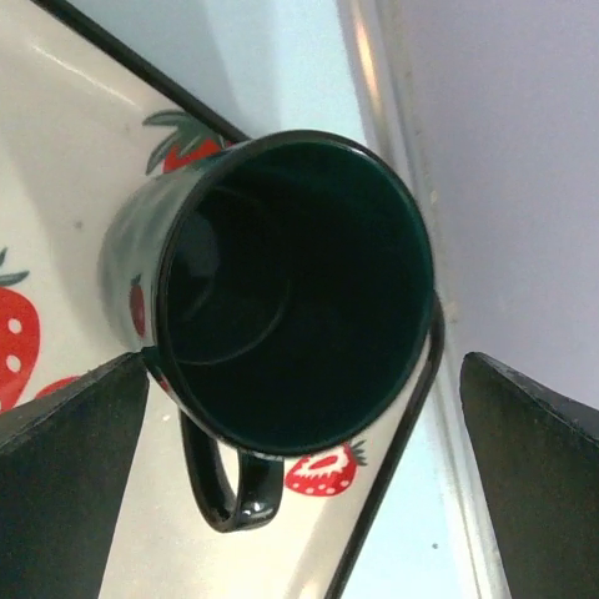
How far is the dark green cup at pixel (266, 261) from my fingertips?
Answer: 70 millimetres
